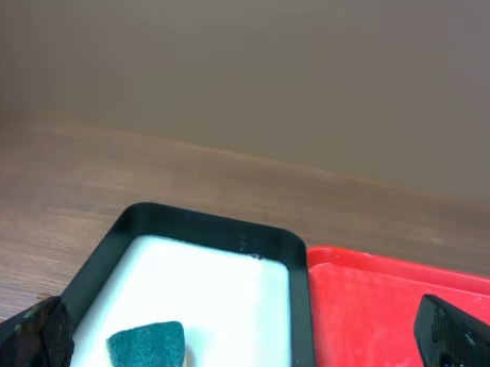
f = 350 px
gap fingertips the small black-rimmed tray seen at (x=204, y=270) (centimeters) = 26.1
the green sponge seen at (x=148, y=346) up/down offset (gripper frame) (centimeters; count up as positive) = -12.6
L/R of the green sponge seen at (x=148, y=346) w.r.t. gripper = left
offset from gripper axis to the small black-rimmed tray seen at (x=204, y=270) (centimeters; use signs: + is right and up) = (-3.9, -15.2)
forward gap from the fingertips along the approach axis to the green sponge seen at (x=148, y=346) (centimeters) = 9.4
